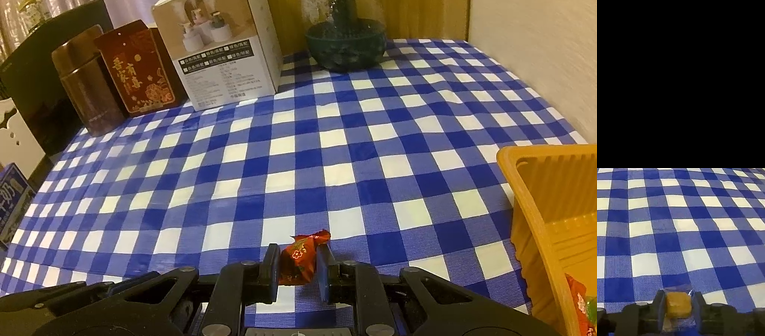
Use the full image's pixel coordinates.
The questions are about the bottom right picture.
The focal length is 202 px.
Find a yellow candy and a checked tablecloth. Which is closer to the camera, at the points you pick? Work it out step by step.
Yellow candy: pixel (677, 305), depth ≈ 13.7 cm
Checked tablecloth: pixel (659, 205), depth ≈ 26.8 cm
Comparison: 13.7 < 26.8
Answer: yellow candy
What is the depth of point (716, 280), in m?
0.193
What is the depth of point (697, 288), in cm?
18.3
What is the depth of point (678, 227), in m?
0.241
